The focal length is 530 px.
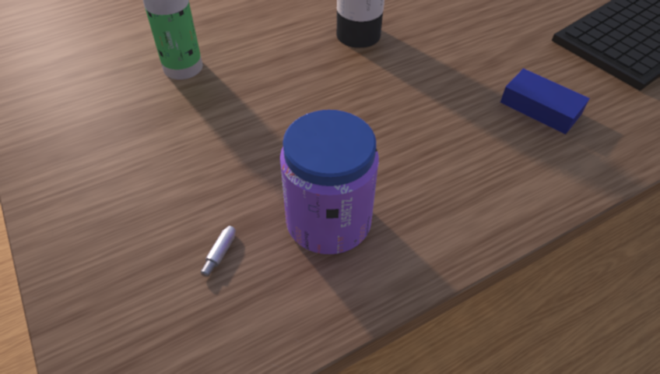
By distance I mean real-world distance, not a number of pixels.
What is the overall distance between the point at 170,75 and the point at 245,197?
0.216 meters

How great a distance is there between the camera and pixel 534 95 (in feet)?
1.965

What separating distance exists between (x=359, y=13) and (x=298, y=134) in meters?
0.287

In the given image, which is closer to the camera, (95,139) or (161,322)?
(161,322)

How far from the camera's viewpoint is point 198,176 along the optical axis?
0.549 metres

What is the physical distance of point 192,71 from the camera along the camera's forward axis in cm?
64.7

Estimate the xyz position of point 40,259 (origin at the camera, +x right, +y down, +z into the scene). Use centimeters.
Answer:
(-26.6, 6.6, 48.4)

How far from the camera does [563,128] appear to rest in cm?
59.0

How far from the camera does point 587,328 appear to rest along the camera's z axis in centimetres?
126.8

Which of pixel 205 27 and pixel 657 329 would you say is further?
pixel 657 329

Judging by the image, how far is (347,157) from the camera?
0.415 m

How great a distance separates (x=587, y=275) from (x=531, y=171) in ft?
3.125

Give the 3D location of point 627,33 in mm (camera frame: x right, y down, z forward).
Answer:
(389, -200, 689)

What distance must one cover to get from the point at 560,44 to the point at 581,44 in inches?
1.00

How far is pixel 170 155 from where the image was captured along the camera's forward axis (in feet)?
1.863

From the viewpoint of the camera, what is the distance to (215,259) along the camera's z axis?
1.550ft

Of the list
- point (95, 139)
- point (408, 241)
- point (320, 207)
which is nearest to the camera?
point (320, 207)
